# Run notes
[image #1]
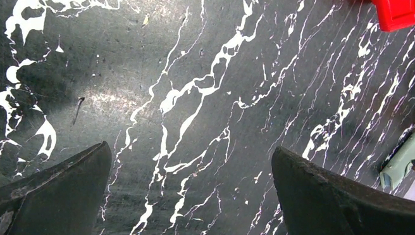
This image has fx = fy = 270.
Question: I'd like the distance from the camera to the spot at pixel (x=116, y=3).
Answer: 16.1 centimetres

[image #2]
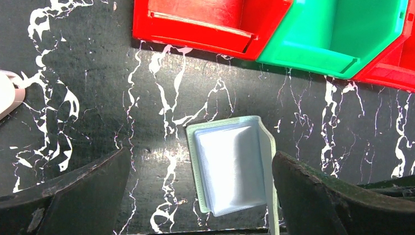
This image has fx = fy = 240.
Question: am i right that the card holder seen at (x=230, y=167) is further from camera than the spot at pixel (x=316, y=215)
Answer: yes

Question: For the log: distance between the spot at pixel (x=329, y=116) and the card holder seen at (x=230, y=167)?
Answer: 15.1 centimetres

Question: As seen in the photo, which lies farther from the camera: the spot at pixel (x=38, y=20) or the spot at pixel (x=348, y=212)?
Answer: the spot at pixel (x=38, y=20)

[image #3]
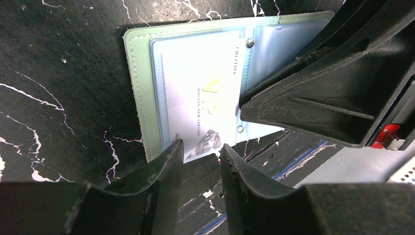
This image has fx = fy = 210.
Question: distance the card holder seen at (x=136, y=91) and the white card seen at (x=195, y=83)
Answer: 3.7 centimetres

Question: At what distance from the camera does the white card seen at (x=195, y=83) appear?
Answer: 13.4 centimetres

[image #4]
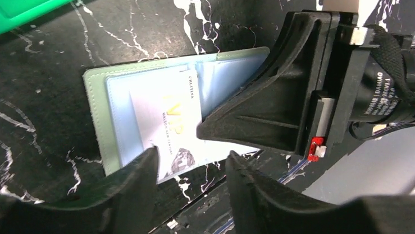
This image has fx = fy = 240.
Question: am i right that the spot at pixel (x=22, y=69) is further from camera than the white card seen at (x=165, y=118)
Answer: no

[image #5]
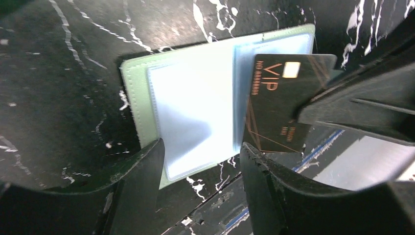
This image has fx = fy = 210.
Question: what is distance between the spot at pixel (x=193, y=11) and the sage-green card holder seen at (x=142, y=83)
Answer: 5.3 centimetres

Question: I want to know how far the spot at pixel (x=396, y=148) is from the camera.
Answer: 46.8 centimetres

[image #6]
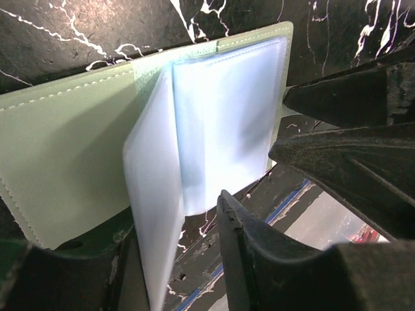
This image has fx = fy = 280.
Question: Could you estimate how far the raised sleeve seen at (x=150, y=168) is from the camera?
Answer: 10.0 centimetres

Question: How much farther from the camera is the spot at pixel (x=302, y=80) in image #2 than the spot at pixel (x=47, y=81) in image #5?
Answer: 19.2 centimetres

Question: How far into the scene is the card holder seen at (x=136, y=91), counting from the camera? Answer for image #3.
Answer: 12.2 centimetres

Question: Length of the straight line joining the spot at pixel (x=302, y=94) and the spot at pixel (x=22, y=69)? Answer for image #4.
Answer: 17.8 centimetres

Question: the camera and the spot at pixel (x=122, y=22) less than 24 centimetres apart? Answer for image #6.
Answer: yes

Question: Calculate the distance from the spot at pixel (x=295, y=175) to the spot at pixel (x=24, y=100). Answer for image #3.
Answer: 30.1 centimetres

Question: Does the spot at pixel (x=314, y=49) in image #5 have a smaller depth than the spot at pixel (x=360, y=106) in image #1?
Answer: yes

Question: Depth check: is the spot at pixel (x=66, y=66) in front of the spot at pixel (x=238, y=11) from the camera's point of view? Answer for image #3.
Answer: yes

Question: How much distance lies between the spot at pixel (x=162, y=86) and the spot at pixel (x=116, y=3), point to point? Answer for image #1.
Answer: 6.5 centimetres

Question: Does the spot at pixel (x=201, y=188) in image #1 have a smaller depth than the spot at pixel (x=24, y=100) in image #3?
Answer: no

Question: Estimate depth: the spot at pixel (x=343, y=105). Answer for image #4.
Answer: 16.0 centimetres

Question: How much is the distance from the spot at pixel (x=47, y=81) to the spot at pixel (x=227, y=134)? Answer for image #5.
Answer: 12.7 centimetres

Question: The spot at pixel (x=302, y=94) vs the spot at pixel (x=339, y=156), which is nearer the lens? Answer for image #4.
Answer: the spot at pixel (x=302, y=94)

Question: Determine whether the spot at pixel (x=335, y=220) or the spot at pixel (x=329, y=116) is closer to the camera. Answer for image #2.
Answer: the spot at pixel (x=335, y=220)

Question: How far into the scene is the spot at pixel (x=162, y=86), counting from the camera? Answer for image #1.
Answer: 20.2 centimetres

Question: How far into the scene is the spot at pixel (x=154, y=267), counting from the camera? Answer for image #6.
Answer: 10.8 centimetres

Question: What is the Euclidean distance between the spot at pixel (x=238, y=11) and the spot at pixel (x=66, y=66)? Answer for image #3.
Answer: 10.2 centimetres

